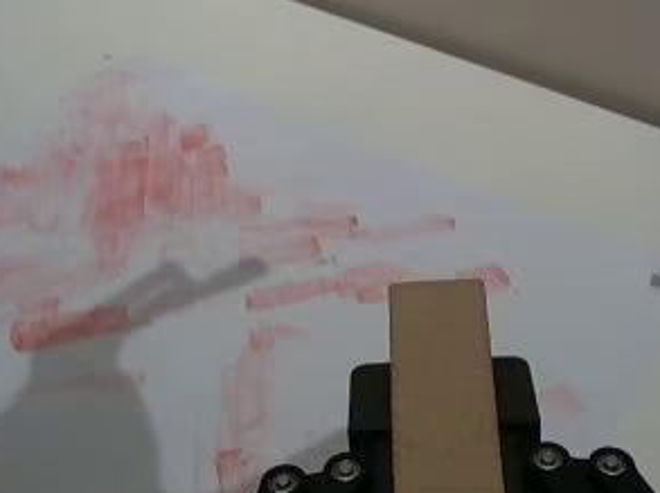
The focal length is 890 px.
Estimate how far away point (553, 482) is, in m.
0.142
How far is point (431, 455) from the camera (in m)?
0.146
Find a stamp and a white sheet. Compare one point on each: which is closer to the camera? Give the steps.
Stamp: at (442, 404), depth ≈ 15.2 cm
White sheet: at (147, 275), depth ≈ 34.3 cm
Depths: 15.2 < 34.3
Closer: stamp
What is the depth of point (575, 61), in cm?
41.4
